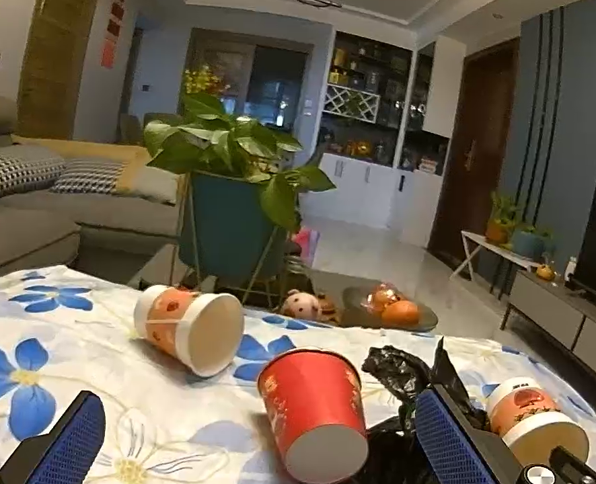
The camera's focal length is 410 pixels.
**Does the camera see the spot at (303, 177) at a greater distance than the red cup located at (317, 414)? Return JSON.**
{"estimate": true}

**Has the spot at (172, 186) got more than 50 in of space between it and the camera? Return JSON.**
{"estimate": true}

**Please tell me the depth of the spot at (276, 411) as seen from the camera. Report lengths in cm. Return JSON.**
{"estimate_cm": 23.6}

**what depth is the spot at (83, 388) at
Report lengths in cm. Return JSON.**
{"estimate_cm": 23.4}

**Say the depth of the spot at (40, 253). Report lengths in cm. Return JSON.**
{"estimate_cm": 110.1}

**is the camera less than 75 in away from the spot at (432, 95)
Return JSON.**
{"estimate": false}

